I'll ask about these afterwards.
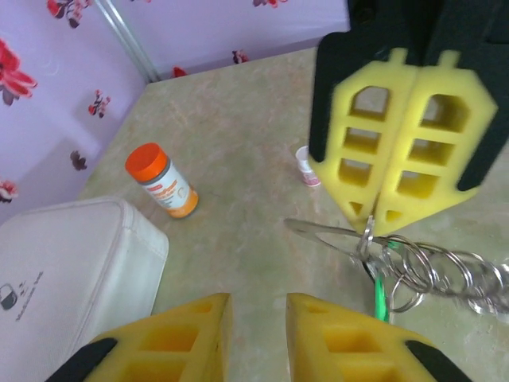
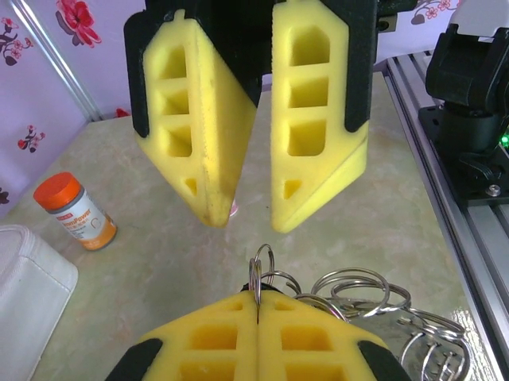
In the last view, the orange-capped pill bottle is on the left.
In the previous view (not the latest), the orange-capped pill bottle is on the left.
